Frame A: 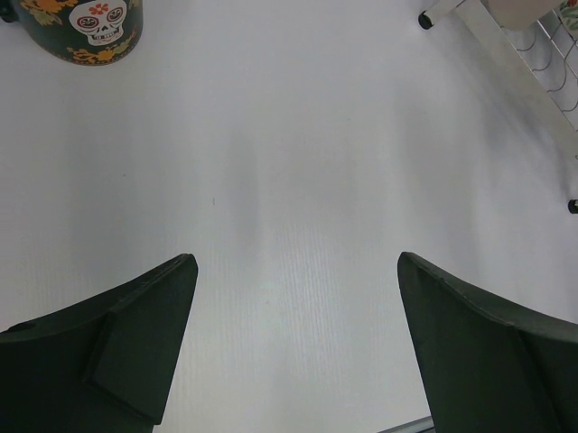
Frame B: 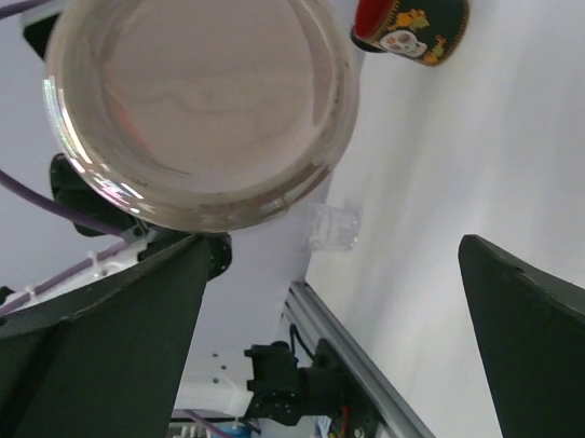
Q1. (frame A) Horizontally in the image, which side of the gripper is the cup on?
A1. Left

